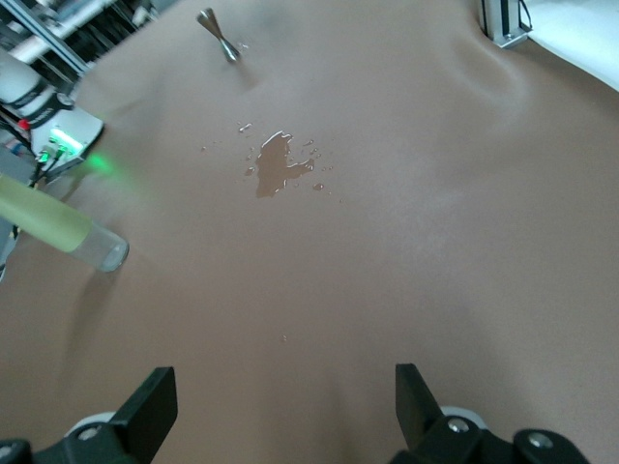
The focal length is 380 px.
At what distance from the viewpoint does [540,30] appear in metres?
0.55

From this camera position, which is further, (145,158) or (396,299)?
(145,158)

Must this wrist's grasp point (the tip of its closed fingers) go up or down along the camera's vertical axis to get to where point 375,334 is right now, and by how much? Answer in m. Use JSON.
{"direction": "down", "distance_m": 0.053}

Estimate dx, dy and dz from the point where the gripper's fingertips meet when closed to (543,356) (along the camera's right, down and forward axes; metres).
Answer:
(0.219, 0.051, 0.171)

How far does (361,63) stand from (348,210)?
33.0 centimetres

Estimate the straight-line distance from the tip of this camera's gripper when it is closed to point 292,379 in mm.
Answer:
291

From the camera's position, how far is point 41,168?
103.7 centimetres

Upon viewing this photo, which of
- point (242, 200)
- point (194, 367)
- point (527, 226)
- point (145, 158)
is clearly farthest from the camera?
point (145, 158)

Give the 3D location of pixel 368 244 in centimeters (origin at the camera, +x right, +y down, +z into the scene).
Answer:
(7.3, 1.3, 48.0)

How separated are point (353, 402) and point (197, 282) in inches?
12.40

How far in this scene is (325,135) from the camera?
629 millimetres

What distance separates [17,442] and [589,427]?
0.37 meters

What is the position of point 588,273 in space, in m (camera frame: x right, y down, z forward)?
(0.262, 0.038, 0.351)

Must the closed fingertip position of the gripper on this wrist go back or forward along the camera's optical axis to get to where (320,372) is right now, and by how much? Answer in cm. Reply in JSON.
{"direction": "forward", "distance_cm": 25.8}

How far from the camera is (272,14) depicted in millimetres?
991

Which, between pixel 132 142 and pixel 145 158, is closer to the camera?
pixel 145 158

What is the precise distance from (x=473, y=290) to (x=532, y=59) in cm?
35.0

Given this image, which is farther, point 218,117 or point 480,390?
point 218,117

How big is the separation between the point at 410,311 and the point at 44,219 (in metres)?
0.57

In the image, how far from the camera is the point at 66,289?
751 mm

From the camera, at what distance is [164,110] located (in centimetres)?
98.8

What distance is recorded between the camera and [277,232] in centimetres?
56.4

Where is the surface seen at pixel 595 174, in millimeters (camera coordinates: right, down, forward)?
(302, -63, 395)

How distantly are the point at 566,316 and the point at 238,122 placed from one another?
26.07 inches

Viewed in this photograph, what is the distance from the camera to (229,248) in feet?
1.95

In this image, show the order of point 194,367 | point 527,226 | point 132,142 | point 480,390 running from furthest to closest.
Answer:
1. point 132,142
2. point 194,367
3. point 527,226
4. point 480,390

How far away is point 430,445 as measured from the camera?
0.10 metres
